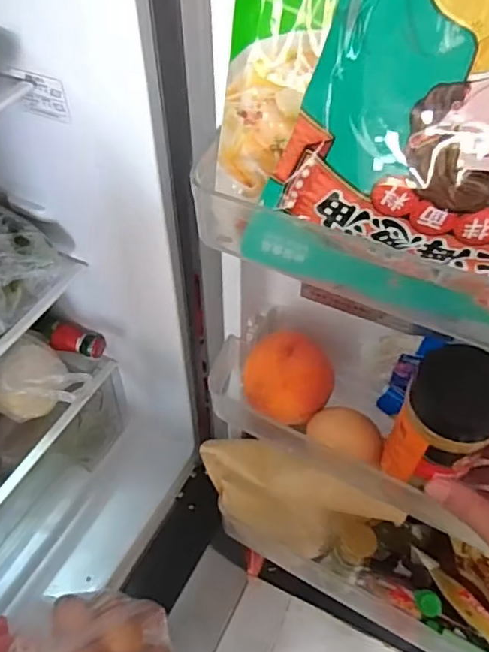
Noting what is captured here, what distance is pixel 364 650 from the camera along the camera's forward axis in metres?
1.220

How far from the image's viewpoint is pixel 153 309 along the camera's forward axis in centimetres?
57.8

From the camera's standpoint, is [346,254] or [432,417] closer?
[346,254]

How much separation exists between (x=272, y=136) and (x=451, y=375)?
0.174 metres

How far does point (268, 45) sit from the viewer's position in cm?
27.6

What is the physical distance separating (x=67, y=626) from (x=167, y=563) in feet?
0.730

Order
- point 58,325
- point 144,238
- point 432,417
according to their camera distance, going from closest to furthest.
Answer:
1. point 432,417
2. point 144,238
3. point 58,325

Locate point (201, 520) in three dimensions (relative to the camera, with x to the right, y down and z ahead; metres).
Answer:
(-0.063, 0.265, 0.764)

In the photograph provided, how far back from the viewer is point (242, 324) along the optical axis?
45.9cm

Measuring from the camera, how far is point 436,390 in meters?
0.346

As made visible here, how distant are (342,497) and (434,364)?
244 mm

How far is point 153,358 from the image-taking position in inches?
26.62

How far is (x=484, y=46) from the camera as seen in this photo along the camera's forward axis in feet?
0.805

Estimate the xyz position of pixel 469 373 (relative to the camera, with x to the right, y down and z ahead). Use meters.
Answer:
(0.128, 0.027, 0.341)

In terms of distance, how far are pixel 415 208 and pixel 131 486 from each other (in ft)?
2.093

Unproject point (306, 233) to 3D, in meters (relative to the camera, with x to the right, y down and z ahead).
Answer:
(0.032, -0.051, 0.310)

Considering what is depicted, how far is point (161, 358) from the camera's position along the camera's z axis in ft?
2.193

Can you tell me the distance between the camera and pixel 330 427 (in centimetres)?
42.9

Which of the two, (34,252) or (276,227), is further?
(34,252)

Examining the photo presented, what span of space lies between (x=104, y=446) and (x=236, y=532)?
0.765 feet

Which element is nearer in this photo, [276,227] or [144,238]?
[276,227]

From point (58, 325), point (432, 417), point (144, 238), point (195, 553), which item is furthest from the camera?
point (195, 553)

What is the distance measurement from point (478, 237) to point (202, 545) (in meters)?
0.596
